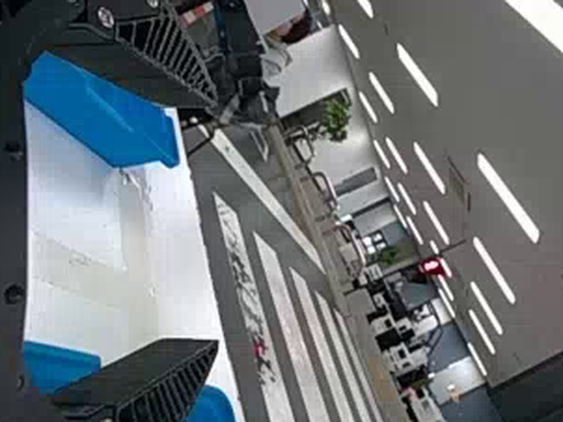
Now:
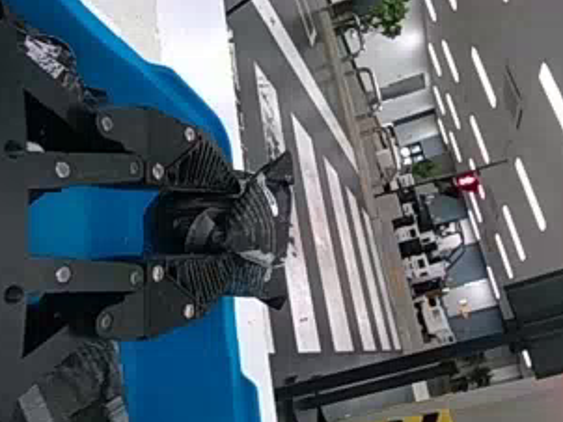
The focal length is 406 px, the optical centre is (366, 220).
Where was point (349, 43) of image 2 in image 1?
[301, 151]
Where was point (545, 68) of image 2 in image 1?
[481, 157]
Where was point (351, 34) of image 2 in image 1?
[301, 143]
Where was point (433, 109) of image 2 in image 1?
[388, 197]
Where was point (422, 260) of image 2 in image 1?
[402, 350]
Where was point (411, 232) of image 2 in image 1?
[386, 323]
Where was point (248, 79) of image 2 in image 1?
[209, 208]
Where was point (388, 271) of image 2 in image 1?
[370, 370]
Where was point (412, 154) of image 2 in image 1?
[375, 242]
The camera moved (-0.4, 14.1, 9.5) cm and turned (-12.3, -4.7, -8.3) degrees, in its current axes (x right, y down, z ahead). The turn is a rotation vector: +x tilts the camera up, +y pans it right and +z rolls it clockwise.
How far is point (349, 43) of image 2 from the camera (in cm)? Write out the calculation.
Same point in image 1: (301, 151)
Lens distortion: small
With the camera's turn undone = (301, 151) rotated by (12.3, 4.7, 8.3) degrees = (349, 51)
Disparity in y = 51 - 43 = 8 px, too small to triangulate
Depth ~ 802.5 cm
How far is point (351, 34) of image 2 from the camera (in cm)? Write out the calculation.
Same point in image 1: (301, 143)
Lens distortion: small
With the camera's turn undone = (301, 143) rotated by (12.3, 4.7, 8.3) degrees = (351, 42)
Disparity in y = 42 - 34 = 8 px, too small to triangulate
Depth ~ 796.0 cm
